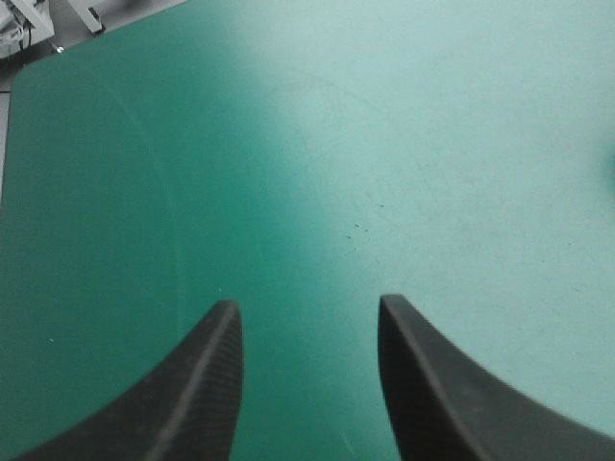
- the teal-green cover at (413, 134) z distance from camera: 46 centimeters
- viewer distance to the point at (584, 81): 44 centimeters
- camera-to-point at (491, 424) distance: 7 centimeters
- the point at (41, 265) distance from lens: 49 centimeters
